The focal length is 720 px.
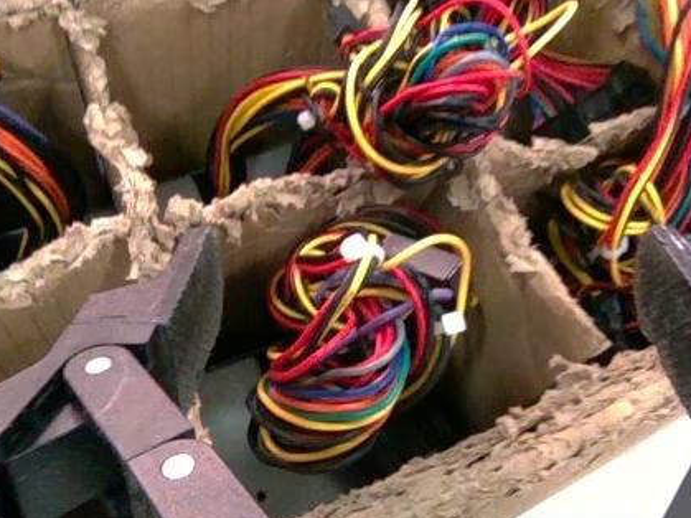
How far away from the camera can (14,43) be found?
213 millimetres

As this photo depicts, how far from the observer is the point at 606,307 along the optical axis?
0.226 m

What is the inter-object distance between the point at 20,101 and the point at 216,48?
0.065m

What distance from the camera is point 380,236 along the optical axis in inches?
8.16

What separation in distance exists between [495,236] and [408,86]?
2.08 inches

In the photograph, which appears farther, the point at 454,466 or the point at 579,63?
the point at 579,63

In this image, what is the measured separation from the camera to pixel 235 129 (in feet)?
0.807

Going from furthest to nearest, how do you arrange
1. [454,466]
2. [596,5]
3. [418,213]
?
[596,5], [418,213], [454,466]

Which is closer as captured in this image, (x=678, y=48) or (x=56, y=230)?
(x=678, y=48)

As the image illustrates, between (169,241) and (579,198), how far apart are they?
0.124 meters

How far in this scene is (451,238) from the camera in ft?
0.679

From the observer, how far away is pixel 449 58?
171 millimetres

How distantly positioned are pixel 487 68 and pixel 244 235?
0.273ft

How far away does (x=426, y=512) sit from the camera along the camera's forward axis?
15.1 cm

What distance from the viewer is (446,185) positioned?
212 millimetres

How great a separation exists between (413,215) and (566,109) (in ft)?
0.292

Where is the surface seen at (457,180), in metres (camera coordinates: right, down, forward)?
(0.033, -0.023, 0.210)

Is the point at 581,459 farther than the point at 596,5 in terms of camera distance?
No

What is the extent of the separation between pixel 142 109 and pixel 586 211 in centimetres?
15.5

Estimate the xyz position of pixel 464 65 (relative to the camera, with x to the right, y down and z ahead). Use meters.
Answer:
(0.028, -0.046, 0.166)

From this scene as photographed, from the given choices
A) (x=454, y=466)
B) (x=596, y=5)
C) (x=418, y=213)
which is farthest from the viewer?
(x=596, y=5)

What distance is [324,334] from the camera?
19.6 cm

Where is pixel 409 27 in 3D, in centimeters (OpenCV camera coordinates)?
(1.6, -5.9, 17.9)
